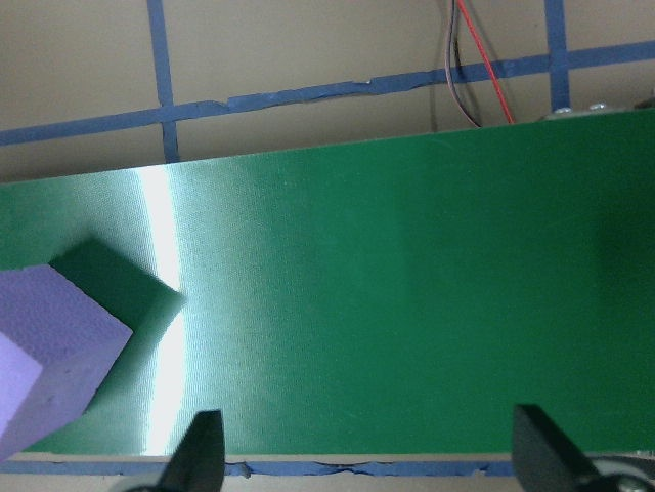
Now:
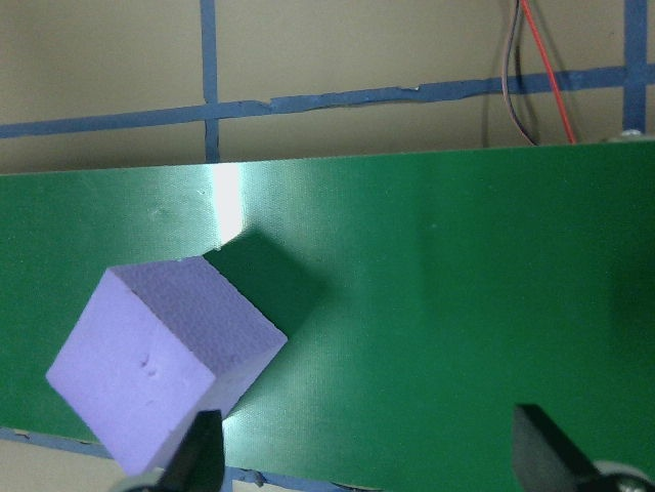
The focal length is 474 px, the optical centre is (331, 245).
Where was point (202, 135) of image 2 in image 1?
[159, 138]
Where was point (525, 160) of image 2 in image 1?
[478, 139]
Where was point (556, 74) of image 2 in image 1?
[491, 63]
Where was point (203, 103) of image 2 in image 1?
[158, 105]
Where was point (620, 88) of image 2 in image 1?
[547, 73]
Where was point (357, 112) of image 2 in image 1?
[314, 106]
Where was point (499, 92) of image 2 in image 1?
[444, 82]
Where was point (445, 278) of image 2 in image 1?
[416, 251]
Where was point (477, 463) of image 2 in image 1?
[458, 415]
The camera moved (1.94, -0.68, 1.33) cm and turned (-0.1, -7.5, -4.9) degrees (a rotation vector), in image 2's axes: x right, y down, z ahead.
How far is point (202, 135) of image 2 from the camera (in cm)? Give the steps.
In image 1: (159, 138)
Lens distortion: small
Corrected for the turn = (159, 138) rotated by (0.1, 7.5, 4.9) degrees = (236, 130)
Parallax in x = 236 - 202 = 34 px
Pixels from centre = 236 - 331 = -95 px
Depth = (focal length · move right - pixels from centre · move ahead) / parallax = (474 · 1.94 - (-95) · 1.33) / 34 = (919.56 - (-126.35)) / 34 = 1045.91 / 34 = 30.8 cm
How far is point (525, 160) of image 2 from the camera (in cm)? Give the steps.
In image 1: (478, 139)
Lens distortion: small
Corrected for the turn = (478, 139) rotated by (0.1, 7.5, 4.9) degrees = (559, 149)
Parallax in x = 559 - 525 = 34 px
Pixels from centre = 559 - 331 = 228 px
Depth = (focal length · move right - pixels from centre · move ahead) / parallax = (474 · 1.94 - 228 · 1.33) / 34 = (919.56 - 303.24) / 34 = 616.32 / 34 = 18.1 cm
